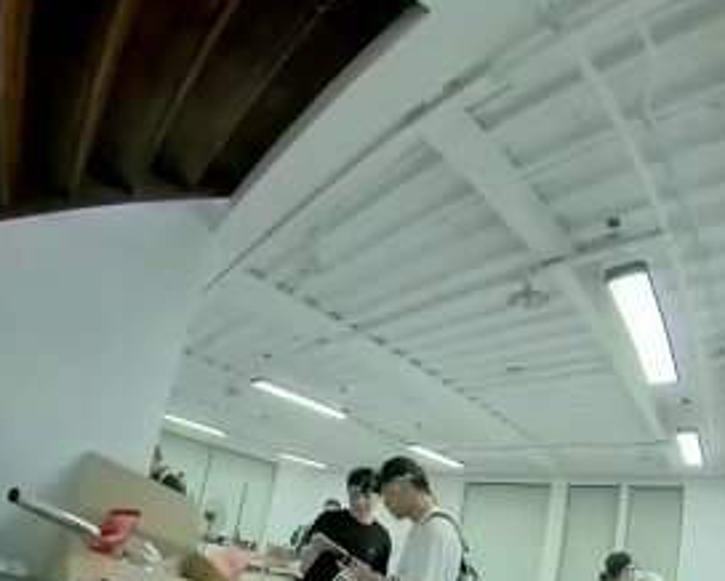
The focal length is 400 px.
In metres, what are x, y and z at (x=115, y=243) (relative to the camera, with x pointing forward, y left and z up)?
(1.570, 1.019, 0.262)

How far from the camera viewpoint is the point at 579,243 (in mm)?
2192

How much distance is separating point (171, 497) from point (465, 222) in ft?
6.398

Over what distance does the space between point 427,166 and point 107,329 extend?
1.572m

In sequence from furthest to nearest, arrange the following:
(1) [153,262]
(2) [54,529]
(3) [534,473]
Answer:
(3) [534,473] → (1) [153,262] → (2) [54,529]

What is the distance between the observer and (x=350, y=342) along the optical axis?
3323mm

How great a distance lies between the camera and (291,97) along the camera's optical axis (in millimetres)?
1637

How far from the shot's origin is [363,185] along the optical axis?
2093 millimetres

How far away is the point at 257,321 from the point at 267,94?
6.523 ft

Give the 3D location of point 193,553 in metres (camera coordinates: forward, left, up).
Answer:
(1.212, 0.616, -0.990)

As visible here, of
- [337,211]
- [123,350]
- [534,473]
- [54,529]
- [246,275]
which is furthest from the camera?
[534,473]

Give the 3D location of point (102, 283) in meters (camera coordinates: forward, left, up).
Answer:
(1.478, 1.046, 0.090)

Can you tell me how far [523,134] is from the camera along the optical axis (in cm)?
177.5

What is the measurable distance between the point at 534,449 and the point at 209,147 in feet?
15.686

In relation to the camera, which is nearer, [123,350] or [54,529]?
[54,529]

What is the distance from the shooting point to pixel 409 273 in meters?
2.639

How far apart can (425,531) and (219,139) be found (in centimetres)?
170.3

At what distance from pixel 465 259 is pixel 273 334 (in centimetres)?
170.9

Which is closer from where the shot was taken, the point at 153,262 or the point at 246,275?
the point at 153,262

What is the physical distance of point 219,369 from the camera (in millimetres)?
4075

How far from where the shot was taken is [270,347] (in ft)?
12.020

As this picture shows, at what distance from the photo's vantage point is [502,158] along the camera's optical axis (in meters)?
1.814

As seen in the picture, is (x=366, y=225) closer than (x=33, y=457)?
No
